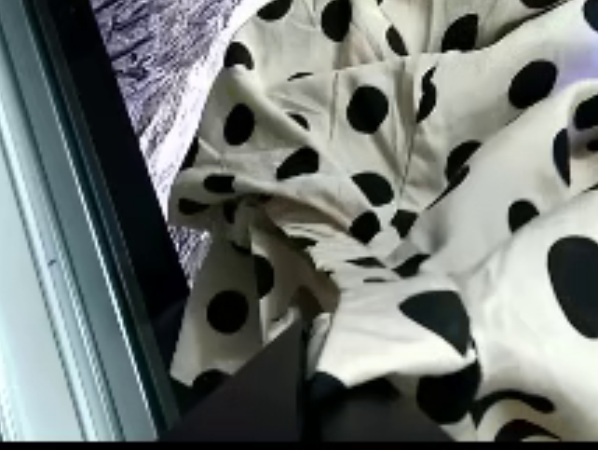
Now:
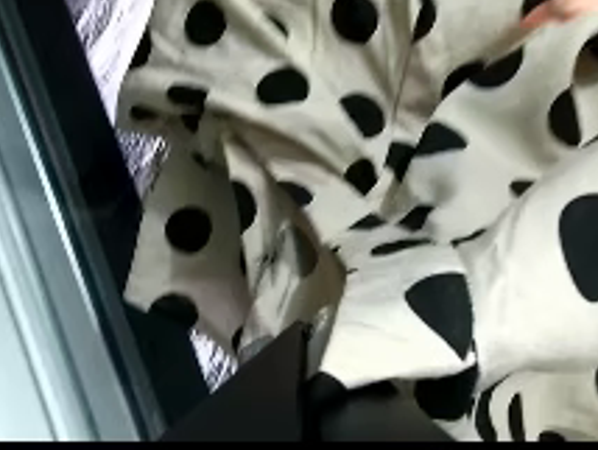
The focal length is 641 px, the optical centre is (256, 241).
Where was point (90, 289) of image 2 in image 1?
[144, 377]
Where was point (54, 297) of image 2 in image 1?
[110, 384]
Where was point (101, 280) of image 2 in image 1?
[155, 369]
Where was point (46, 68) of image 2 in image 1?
[111, 176]
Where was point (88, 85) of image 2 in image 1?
[146, 187]
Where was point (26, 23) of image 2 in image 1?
[96, 138]
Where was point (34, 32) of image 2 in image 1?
[103, 145]
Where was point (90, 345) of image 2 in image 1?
[143, 431]
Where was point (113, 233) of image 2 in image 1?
[166, 324]
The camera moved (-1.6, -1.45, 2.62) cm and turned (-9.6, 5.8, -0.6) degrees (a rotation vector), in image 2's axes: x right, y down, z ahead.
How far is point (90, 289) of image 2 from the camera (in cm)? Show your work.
In image 1: (144, 377)
Lens distortion: small
Without the rotation = (144, 377) rotated by (9.6, -5.8, 0.6) degrees = (78, 268)
Shift in y = 268 - 289 = -21 px
Pixels from centre = 268 - 241 = 27 px
Depth = (focal length × move down - pixels from centre × move ahead) / shift = (641 × (-1.45) - 27 × 2.62) / (-21) = (-929.45 - 70.74) / (-21) = -1000.19 / (-21) = 47.6 cm
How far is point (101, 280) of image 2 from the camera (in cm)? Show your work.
In image 1: (155, 369)
Lens distortion: small
Without the rotation = (155, 369) rotated by (9.6, -5.8, 0.6) degrees = (89, 260)
Shift in y = 260 - 280 = -20 px
Pixels from centre = 260 - 241 = 19 px
Depth = (focal length × move down - pixels from centre × move ahead) / shift = (641 × (-1.45) - 19 × 2.62) / (-20) = (-929.45 - 49.78) / (-20) = -979.23 / (-20) = 49.0 cm
